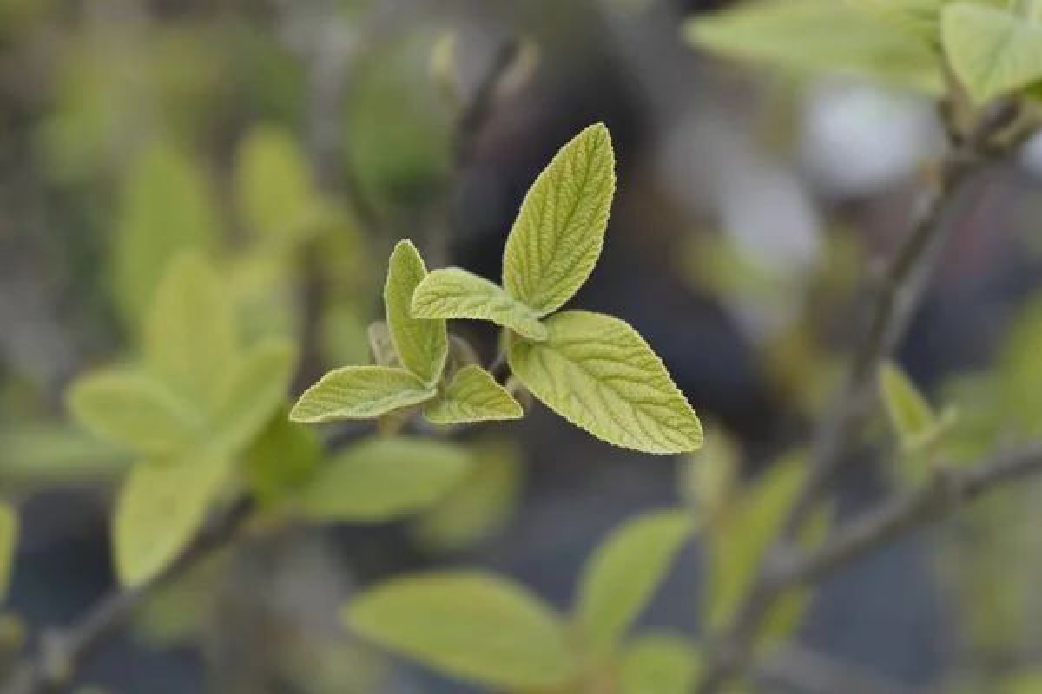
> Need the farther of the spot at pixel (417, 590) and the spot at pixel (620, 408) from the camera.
the spot at pixel (417, 590)
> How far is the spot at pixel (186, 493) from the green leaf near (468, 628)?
roughly 7.8 centimetres
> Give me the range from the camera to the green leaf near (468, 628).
roughly 40.9 centimetres
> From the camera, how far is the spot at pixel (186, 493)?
roughly 37.0 centimetres
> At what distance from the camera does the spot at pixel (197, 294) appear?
roughly 40.4 centimetres
